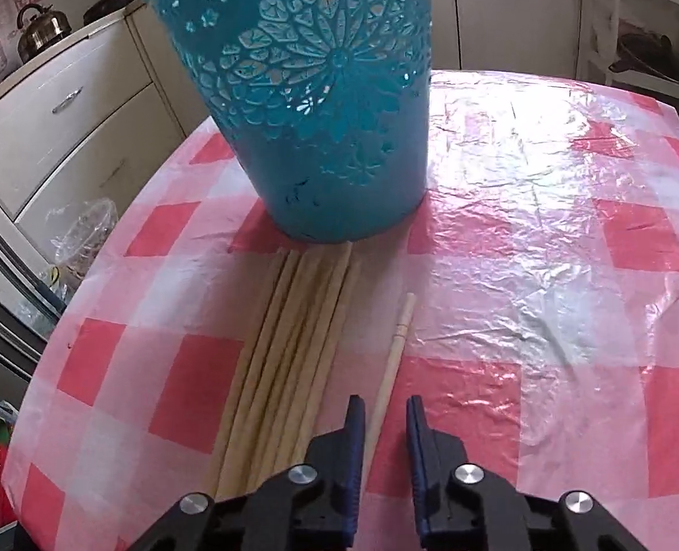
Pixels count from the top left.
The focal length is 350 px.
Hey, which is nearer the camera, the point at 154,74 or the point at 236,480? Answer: The point at 236,480.
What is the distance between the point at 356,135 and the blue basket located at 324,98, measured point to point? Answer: 2.4 cm.
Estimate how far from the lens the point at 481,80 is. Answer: 30.6 cm.
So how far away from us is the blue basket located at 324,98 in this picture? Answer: 12.7 cm.
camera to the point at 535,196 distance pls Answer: 18.4 cm.
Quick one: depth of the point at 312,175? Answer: 15.7 cm.
